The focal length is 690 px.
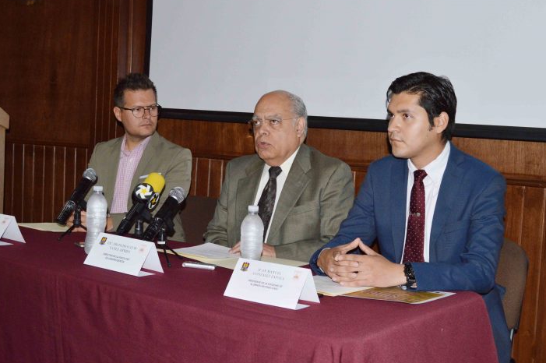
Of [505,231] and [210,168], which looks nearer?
[505,231]

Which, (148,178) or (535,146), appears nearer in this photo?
(148,178)

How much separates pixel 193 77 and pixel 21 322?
2518mm

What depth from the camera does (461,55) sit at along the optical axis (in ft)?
11.2

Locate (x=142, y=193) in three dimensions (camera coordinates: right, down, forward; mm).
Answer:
(-456, 42, 2410)

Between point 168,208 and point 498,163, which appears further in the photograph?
point 498,163

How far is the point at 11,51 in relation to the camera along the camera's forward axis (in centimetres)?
570

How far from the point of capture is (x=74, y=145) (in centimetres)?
533

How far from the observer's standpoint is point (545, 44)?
3176mm

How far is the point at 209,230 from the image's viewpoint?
340 centimetres

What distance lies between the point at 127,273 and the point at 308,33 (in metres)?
2.17

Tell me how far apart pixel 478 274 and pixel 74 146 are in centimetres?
387

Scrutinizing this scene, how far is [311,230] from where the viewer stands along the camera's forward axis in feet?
10.3

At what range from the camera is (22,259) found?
2.47 metres

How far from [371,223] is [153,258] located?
0.95 metres

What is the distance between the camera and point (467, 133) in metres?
3.43

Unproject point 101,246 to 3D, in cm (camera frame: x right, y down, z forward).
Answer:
(-60, 23, 243)

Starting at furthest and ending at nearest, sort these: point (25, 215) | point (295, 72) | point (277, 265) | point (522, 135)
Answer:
point (25, 215) > point (295, 72) > point (522, 135) > point (277, 265)

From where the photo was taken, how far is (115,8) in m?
4.95

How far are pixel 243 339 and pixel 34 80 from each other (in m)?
4.41

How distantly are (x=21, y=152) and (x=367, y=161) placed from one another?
10.6 feet

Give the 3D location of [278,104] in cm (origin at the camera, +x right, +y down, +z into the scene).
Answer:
(3, -36, 321)

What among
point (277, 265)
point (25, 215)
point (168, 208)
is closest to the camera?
point (277, 265)
